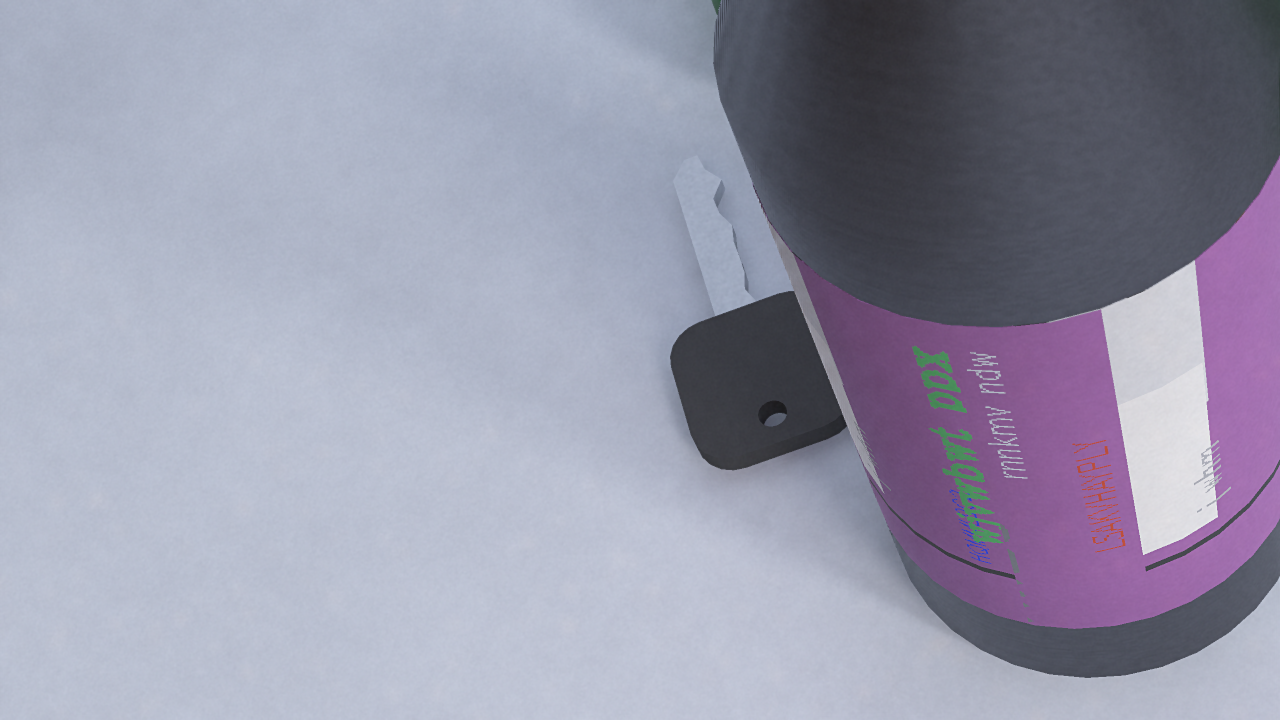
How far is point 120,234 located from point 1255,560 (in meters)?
0.187

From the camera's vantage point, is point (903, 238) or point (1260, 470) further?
point (1260, 470)

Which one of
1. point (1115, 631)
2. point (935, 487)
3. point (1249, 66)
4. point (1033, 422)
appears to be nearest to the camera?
point (1249, 66)

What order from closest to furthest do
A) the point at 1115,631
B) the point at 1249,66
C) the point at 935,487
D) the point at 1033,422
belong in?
the point at 1249,66
the point at 1033,422
the point at 935,487
the point at 1115,631

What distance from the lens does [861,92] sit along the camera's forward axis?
0.170 metres

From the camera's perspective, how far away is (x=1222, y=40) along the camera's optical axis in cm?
17.0

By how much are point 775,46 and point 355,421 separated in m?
0.141

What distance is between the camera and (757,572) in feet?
0.888

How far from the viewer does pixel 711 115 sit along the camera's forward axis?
12.31 inches

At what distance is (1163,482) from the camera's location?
8.33 inches

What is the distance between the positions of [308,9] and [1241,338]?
19.7cm

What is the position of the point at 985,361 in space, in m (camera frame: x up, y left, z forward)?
(0.000, -0.032, 0.190)

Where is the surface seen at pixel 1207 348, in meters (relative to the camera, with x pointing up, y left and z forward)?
(0.001, -0.054, 0.195)

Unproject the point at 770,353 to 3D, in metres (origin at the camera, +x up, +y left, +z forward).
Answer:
(0.001, -0.018, 0.283)

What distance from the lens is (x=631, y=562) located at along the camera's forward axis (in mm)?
277

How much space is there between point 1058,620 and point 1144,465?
36mm

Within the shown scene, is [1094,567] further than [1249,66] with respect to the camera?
Yes

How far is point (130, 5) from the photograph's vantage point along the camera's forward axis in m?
0.362

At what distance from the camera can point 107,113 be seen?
1.146ft

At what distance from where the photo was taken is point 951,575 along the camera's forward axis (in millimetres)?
239

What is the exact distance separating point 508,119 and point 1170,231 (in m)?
0.163

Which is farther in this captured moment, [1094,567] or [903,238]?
[1094,567]

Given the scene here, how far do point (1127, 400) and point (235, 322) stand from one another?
0.535ft
